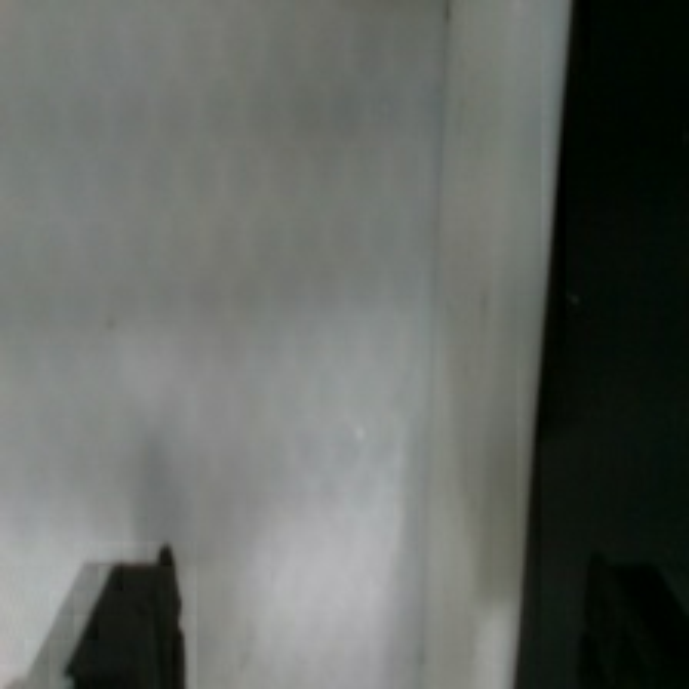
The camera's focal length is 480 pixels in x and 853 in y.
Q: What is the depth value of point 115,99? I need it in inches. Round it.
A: Depth: 3in.
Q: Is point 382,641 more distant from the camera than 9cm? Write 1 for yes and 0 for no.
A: 1
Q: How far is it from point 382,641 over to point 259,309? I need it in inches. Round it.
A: Estimated: 2in.
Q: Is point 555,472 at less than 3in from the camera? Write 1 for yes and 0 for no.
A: 0
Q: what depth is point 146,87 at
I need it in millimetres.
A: About 84mm.
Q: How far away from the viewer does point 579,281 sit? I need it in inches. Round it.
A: Estimated at 4in.
